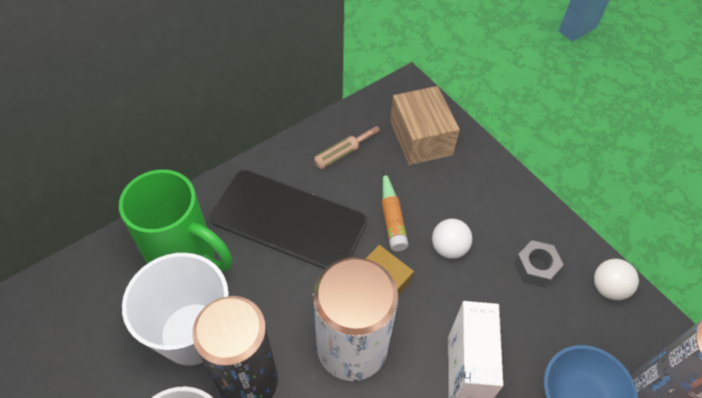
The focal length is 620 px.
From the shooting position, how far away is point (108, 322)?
59.5 centimetres

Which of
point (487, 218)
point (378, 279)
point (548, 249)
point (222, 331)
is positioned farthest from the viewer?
point (487, 218)

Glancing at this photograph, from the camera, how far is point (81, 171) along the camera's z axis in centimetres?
80.2

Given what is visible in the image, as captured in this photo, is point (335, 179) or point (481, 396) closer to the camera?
point (481, 396)

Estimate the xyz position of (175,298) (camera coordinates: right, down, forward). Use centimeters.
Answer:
(-16.5, 9.3, 58.6)

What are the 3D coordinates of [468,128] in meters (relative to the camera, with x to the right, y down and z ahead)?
(0.138, -0.083, 0.736)

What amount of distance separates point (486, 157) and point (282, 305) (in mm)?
287

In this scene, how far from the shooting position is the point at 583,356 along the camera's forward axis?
0.571 meters

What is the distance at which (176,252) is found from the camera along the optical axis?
1.854 feet

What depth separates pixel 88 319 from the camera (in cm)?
59.6

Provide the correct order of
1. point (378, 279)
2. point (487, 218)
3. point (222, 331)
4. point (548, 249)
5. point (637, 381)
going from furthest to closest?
point (487, 218) > point (548, 249) > point (637, 381) > point (378, 279) > point (222, 331)

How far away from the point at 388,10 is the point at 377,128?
4.195 ft

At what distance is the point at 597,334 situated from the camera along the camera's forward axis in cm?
60.0

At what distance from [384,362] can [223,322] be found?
0.185 metres

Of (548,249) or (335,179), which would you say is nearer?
(548,249)

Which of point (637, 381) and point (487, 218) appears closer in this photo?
point (637, 381)

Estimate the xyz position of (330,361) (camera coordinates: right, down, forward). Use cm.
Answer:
(-1.8, 14.0, 53.9)

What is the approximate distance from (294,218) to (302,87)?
0.365m

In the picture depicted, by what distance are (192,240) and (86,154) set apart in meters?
0.305

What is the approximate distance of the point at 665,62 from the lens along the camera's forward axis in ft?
5.906

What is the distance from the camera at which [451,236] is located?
0.611 meters

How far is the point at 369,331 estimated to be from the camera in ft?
1.545

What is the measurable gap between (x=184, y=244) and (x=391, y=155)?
26.3 cm
